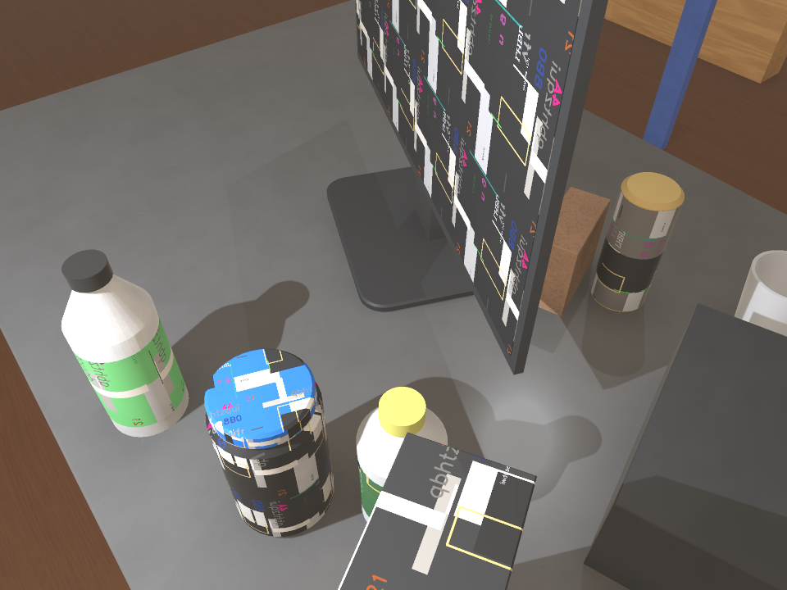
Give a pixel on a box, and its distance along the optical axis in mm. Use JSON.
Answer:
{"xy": [572, 247], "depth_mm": 589}

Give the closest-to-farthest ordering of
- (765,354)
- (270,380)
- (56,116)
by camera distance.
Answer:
(270,380)
(765,354)
(56,116)

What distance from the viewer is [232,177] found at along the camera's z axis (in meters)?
0.80

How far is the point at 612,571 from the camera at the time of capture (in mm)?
459

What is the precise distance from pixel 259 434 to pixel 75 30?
2.77 m

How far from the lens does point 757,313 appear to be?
22.80 inches

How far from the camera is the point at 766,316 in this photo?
57.4 centimetres

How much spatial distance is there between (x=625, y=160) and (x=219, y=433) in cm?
63.5

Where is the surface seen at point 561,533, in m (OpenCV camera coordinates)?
(0.126, 0.179, 0.491)

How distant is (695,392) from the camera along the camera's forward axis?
466mm

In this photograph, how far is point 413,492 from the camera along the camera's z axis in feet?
0.96

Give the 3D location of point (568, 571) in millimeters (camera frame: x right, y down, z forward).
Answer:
(126, 199, 471)

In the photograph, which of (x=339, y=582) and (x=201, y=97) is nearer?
(x=339, y=582)

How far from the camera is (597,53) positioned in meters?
2.47

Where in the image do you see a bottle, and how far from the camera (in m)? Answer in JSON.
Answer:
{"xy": [122, 347], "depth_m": 0.473}

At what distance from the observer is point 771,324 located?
0.58 metres

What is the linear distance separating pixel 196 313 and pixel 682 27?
65.76 inches

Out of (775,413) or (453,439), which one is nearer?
(775,413)

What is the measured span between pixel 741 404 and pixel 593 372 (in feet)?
0.49
